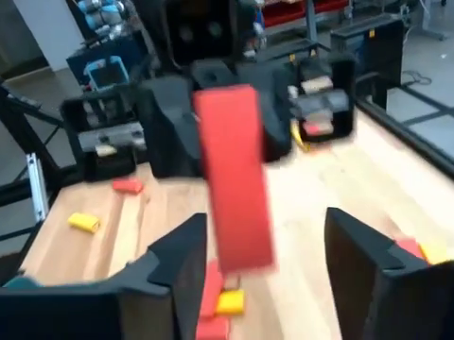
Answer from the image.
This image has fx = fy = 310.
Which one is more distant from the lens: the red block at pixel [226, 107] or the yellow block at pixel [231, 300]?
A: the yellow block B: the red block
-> A: the yellow block
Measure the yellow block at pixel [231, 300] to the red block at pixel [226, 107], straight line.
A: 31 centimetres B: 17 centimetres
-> A: 31 centimetres
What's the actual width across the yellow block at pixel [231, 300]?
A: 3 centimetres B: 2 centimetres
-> A: 3 centimetres
